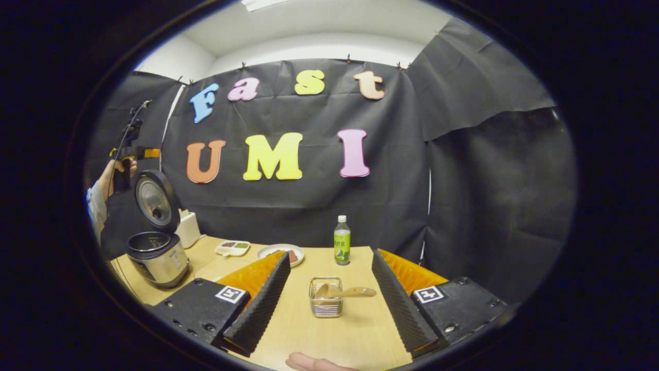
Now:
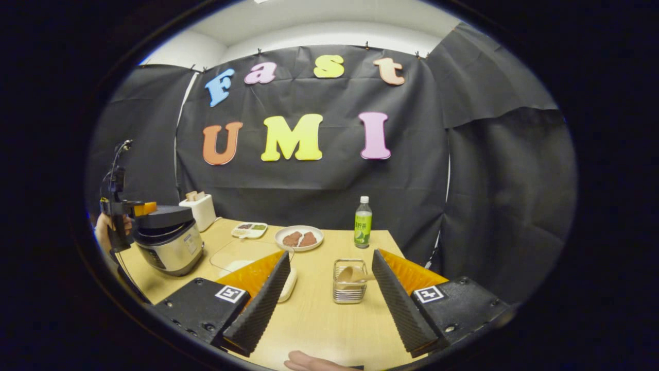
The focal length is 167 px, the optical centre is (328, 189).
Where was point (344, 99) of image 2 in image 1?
[324, 116]
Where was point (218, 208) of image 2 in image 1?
[201, 227]
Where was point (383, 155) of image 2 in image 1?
[362, 172]
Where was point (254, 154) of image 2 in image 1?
[236, 173]
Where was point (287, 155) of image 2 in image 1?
[268, 175]
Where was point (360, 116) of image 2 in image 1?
[339, 134]
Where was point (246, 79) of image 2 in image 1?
[229, 95]
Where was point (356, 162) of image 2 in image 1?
[335, 180]
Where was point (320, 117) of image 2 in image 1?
[300, 136]
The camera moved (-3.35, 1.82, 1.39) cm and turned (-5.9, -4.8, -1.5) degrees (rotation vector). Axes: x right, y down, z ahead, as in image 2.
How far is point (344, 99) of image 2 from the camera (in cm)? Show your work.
Same point in image 1: (324, 116)
Lens distortion: too large to triangulate
Estimated depth ≈ 87.5 cm
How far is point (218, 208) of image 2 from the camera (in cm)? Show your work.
Same point in image 1: (201, 227)
Lens distortion: too large to triangulate
Estimated depth ≈ 89.3 cm
